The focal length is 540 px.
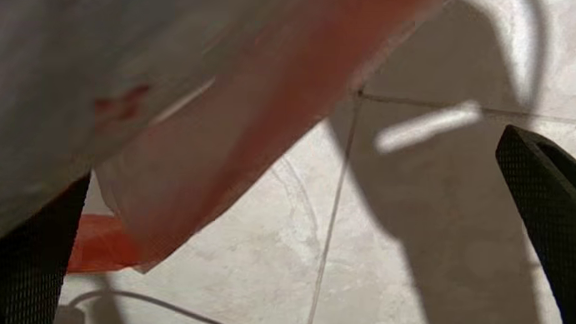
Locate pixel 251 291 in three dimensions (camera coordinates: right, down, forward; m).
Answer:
(-0.031, 0.105, 0.438)

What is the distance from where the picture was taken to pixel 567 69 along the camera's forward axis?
329mm

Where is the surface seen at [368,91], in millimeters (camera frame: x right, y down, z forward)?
(49, -44, 341)

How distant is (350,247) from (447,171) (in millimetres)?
91

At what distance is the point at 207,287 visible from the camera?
43.7cm

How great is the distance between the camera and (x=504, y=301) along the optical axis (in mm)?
430

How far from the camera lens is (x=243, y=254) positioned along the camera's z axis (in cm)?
41.7

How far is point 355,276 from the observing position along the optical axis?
16.69 inches

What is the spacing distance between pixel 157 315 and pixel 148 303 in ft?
0.049

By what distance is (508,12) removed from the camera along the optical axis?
0.312 m

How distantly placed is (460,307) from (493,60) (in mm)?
206

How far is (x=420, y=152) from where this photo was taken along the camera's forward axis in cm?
36.2

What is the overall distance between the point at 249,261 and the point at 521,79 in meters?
0.230

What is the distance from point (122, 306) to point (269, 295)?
0.414 feet

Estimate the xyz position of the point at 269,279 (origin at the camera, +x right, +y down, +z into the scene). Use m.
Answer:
(-0.016, 0.093, 0.430)

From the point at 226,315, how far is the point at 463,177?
22.2 centimetres

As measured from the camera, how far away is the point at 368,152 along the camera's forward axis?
364 mm

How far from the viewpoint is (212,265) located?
1.391 feet
